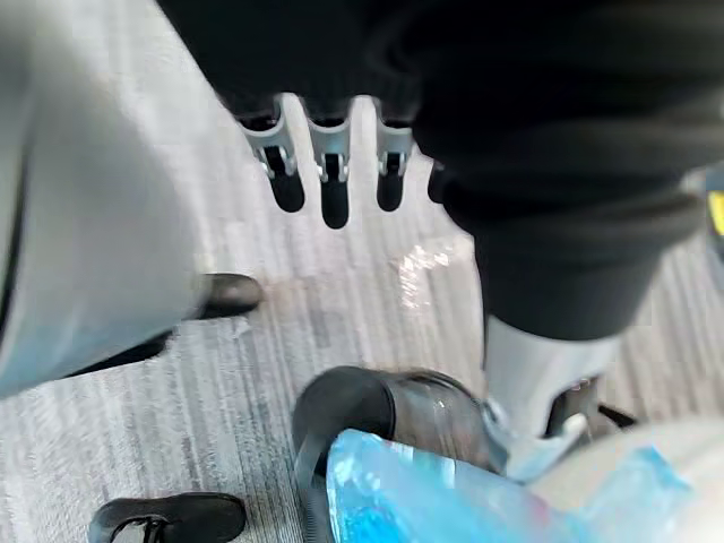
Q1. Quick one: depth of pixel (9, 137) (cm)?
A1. about 11.5 centimetres

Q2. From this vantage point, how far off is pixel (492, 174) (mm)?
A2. about 51 millimetres

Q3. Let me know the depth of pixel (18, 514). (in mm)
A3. about 417 millimetres

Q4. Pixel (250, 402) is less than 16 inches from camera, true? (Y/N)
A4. N

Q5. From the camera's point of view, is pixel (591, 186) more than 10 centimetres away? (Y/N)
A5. N

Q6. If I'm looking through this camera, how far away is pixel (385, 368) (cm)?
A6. about 60.6 centimetres

